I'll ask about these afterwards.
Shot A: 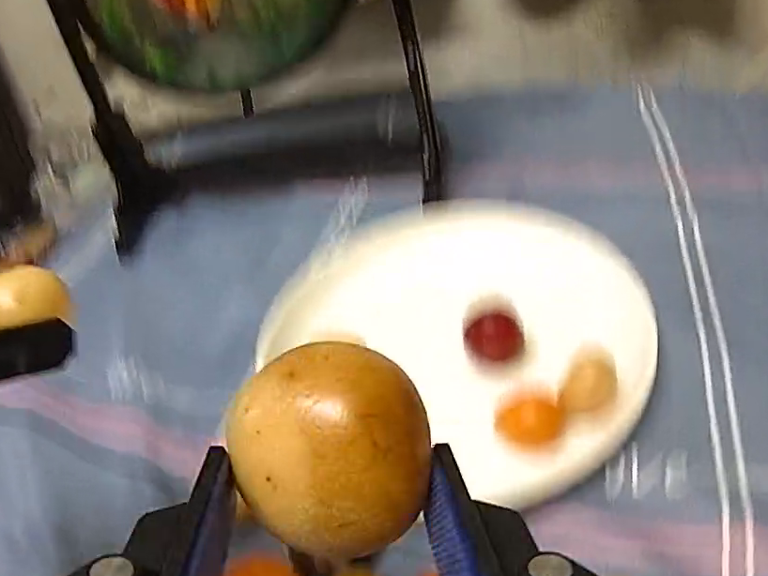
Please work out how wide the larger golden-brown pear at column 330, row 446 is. around 1.6 in
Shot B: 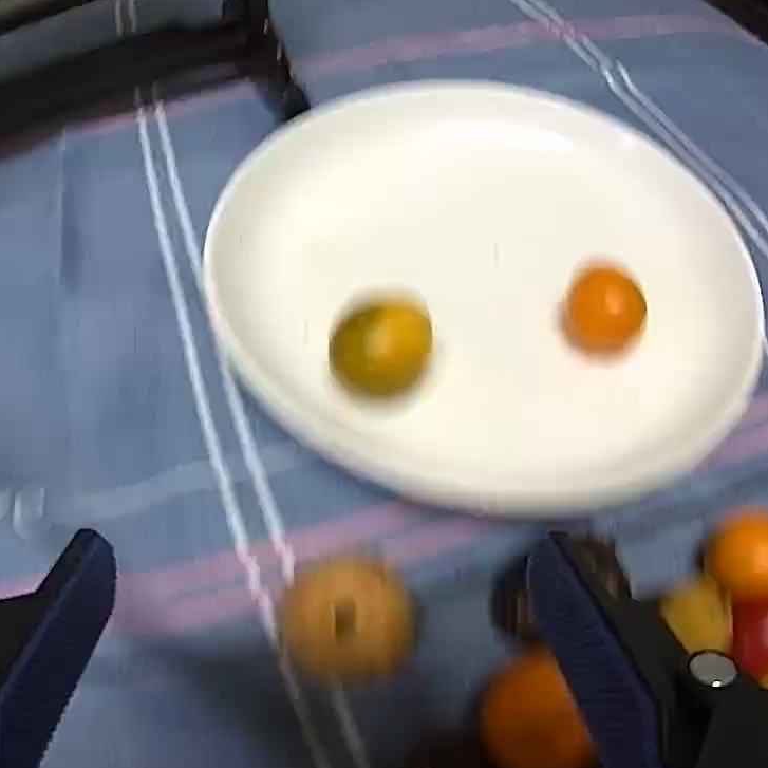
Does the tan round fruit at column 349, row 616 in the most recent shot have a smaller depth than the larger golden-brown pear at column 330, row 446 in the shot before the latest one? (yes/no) no
